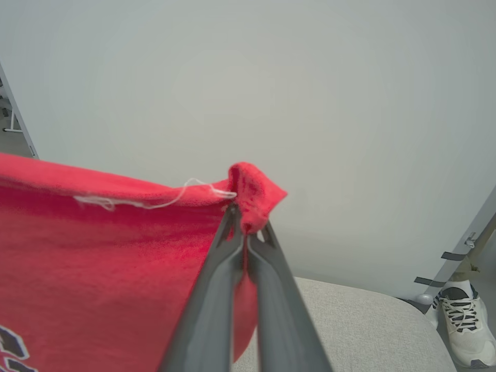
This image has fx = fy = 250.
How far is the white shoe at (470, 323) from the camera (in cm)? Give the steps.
Physical size ≈ 12.0 cm
Edges: (447, 332), (487, 318)
Apparent size = √((487 - 447)² + (332 - 318)²) = 42 px
Distance from the camera = focal length × physical size / apparent size = 250 × 12.0 / 42 = 71.4 cm
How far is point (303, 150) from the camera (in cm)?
52.1
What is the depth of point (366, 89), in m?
0.429
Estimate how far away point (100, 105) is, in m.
0.630
